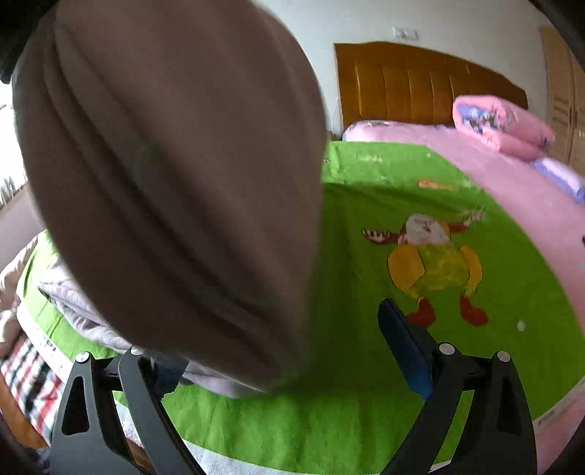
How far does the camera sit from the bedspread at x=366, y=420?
Roughly 88 mm
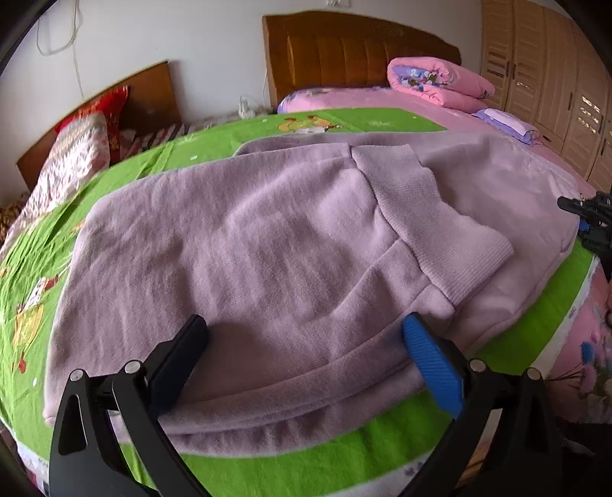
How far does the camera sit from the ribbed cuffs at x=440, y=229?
Roughly 148 mm
